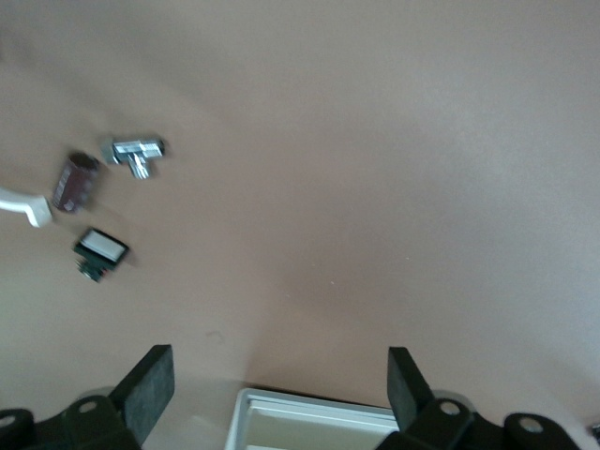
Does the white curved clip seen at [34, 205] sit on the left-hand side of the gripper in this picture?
Yes.
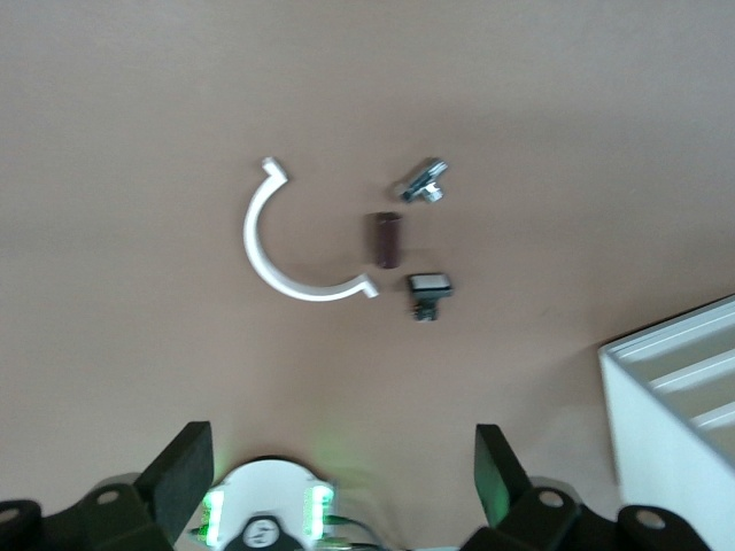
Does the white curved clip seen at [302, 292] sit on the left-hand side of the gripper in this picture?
Yes.
